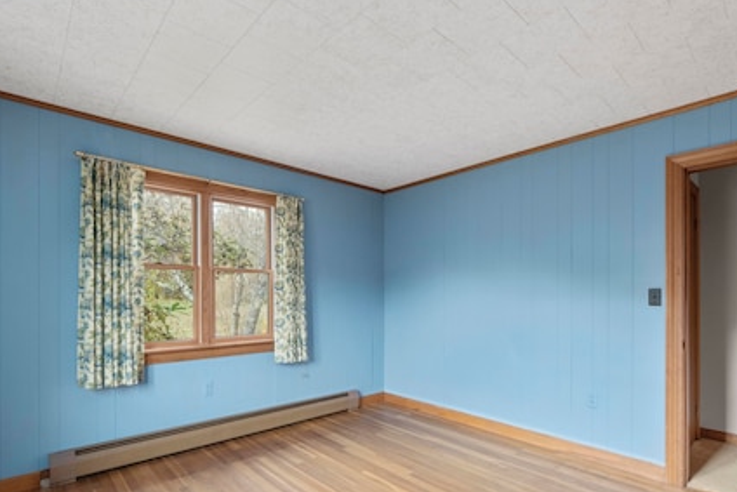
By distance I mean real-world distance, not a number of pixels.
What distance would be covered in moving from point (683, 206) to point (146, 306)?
4052mm

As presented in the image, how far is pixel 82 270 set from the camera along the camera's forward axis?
2.83 meters

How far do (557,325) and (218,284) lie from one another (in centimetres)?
301

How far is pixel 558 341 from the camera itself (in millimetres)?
3268

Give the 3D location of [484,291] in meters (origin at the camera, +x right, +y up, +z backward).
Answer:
(1.14, -0.48, -3.88)

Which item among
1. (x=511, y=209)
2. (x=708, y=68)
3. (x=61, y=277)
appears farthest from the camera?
(x=511, y=209)

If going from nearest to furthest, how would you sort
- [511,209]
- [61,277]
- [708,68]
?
[708,68], [61,277], [511,209]

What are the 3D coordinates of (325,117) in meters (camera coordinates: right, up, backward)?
(-0.30, 0.89, -3.04)

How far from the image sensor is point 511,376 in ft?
11.6

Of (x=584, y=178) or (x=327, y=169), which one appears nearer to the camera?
(x=584, y=178)

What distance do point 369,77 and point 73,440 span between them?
314 centimetres

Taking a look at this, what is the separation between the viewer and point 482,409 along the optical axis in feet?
12.2

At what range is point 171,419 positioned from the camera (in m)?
3.11

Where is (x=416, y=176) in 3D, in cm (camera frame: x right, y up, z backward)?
(53, 71, -448)

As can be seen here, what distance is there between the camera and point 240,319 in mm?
3780

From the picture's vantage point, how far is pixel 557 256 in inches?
133

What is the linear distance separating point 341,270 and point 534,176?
220 centimetres

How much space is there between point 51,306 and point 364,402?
3.09 metres

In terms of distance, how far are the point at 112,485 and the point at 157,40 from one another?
9.04 ft

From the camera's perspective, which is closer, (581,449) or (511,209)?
(581,449)

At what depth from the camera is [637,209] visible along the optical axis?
2.97m

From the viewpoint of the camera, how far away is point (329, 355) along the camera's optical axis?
4.27 metres

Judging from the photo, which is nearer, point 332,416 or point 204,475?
point 204,475
